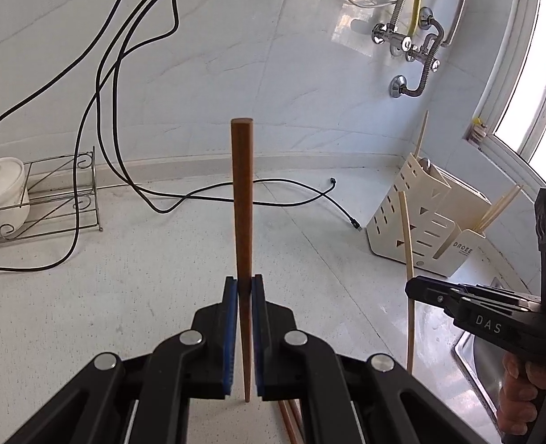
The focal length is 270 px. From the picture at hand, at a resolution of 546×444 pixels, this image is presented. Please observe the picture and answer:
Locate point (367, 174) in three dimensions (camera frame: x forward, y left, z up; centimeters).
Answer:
(69.7, -25.6, 12.5)

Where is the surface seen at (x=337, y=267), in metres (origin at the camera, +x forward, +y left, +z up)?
(0.405, -0.099, -0.068)

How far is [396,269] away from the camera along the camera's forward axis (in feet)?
1.457

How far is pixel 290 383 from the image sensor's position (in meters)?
0.064

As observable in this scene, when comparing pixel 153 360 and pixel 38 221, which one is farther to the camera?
pixel 38 221

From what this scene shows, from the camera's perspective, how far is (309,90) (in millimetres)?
471

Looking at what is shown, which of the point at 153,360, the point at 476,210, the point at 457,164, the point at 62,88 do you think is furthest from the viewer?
the point at 457,164

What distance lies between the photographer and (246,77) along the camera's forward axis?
39.1 cm

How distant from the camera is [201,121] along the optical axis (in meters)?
0.409

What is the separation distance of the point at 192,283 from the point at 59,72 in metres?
0.327

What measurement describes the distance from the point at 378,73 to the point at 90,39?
55.6 centimetres

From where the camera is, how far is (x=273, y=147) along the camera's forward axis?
0.531 metres

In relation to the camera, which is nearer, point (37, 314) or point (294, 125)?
point (37, 314)

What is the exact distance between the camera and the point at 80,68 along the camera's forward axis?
0.802 feet

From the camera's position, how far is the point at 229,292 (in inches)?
4.21

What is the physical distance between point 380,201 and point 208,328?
600 mm

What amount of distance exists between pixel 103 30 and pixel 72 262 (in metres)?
0.265

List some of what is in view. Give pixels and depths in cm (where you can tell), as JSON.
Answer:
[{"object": "counter", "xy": [73, 322], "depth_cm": 21.9}, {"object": "wire rack", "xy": [29, 206]}, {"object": "dark brown chopstick", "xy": [241, 188], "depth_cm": 8.4}]
